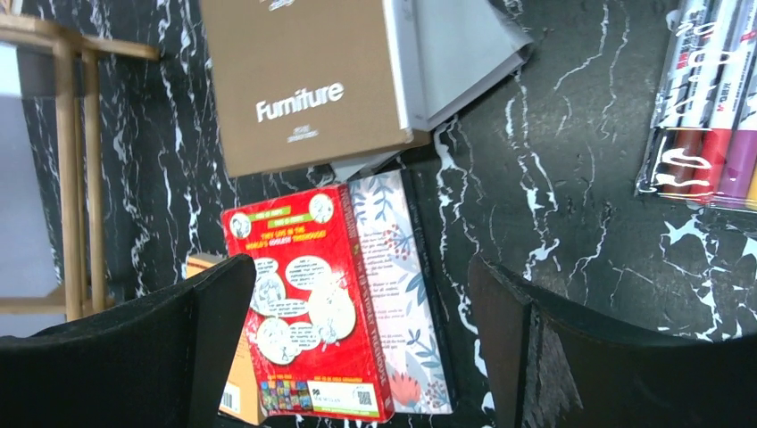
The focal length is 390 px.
1. If I nudge the white book @ x=474, y=45 away from the red book @ x=311, y=330, which way does it travel in the photo, left or right?
right
2. Which piece, right or left, would the red book @ x=311, y=330 land in if the picture were sliced top to bottom at a point between the white book @ x=474, y=45 and the red book @ x=311, y=330?
left
